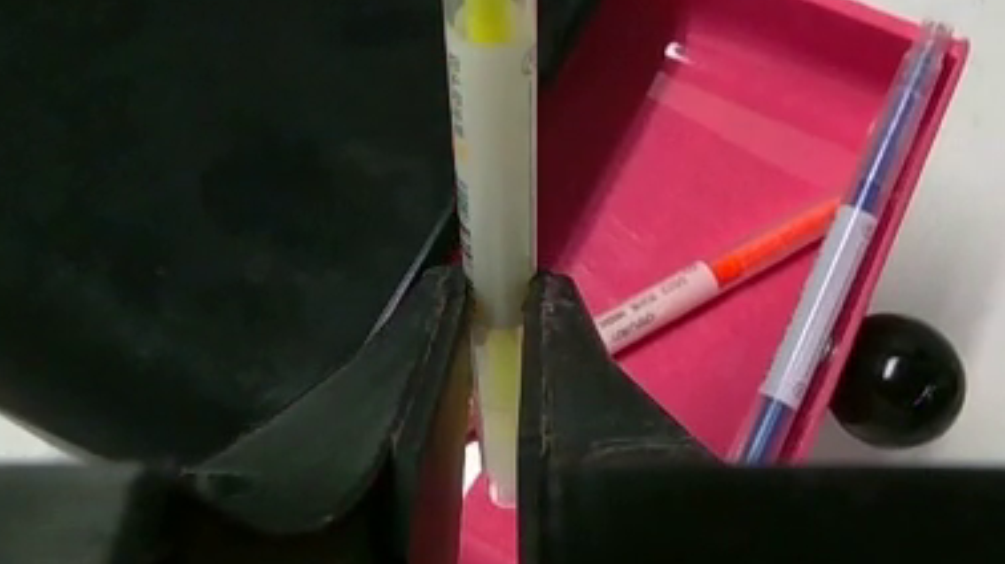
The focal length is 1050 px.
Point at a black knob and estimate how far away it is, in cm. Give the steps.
Pixel: (894, 379)
Edge pixels: (879, 449), (928, 325)
Size in the image = sqrt((928 - 879)^2 + (449 - 325)^2) = 133 px
True size: about 3.0 cm
Depth = focal length * true size / size in the image = 1050 * 3.0 / 133 = 23.7 cm
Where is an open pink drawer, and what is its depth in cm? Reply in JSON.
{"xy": [697, 102], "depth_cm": 29.0}
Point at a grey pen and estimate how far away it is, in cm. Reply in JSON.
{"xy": [857, 227], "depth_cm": 23.4}
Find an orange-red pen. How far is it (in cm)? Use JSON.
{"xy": [708, 283], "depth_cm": 25.9}
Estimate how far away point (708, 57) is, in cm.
29.5
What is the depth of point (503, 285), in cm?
14.0
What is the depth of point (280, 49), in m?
0.25
